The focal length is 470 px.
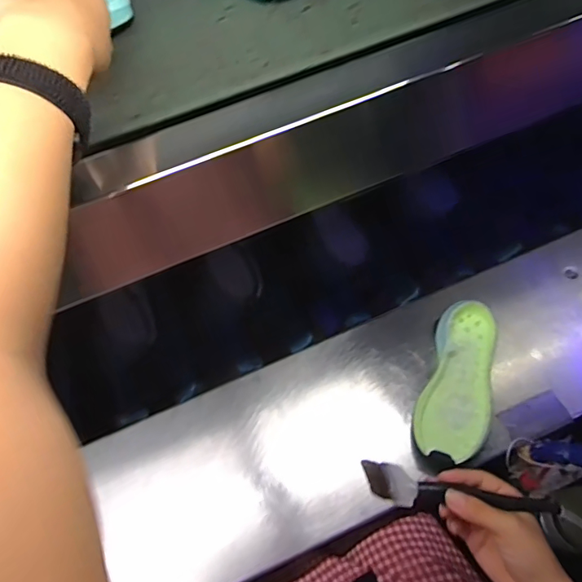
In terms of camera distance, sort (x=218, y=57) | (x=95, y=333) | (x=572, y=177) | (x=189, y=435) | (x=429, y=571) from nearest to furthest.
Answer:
1. (x=218, y=57)
2. (x=429, y=571)
3. (x=189, y=435)
4. (x=95, y=333)
5. (x=572, y=177)

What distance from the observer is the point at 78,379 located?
67.9 cm

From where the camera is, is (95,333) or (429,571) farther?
(95,333)

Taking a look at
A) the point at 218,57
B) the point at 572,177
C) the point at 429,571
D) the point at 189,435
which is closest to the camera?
the point at 218,57

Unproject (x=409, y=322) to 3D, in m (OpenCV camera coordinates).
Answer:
(0.177, 0.047, 0.696)

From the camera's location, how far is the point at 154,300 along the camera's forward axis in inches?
30.25

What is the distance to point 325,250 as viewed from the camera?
808 millimetres

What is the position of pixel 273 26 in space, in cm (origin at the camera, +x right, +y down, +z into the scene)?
(-1.4, -21.8, 38.5)

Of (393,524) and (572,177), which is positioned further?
(572,177)

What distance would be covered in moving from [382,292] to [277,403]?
27.0 cm

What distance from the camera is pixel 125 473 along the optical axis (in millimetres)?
608

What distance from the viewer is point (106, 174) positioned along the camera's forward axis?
1.251 ft

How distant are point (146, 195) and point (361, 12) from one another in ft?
1.442

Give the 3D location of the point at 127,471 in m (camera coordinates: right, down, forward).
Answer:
(-0.213, 0.235, 0.610)

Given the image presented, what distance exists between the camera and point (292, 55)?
0.365 metres

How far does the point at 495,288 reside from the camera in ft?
2.278

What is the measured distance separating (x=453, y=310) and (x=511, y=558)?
0.337 m

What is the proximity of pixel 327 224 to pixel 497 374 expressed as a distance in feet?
1.165

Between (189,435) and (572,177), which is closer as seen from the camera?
(189,435)

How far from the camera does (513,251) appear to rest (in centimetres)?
80.7

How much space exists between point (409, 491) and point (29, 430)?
352 millimetres

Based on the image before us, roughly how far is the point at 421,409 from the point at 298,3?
478mm

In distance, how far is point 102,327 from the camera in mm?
738
